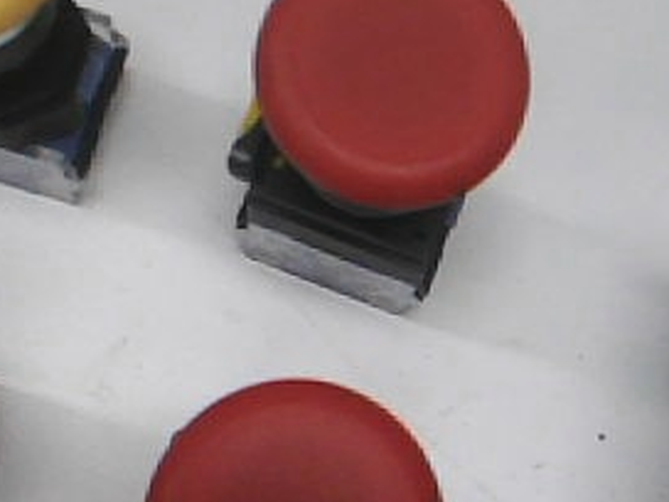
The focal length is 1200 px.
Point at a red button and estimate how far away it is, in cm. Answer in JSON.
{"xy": [394, 55], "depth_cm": 16.7}
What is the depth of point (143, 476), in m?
0.224
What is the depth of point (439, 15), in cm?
16.8
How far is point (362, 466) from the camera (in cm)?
15.5
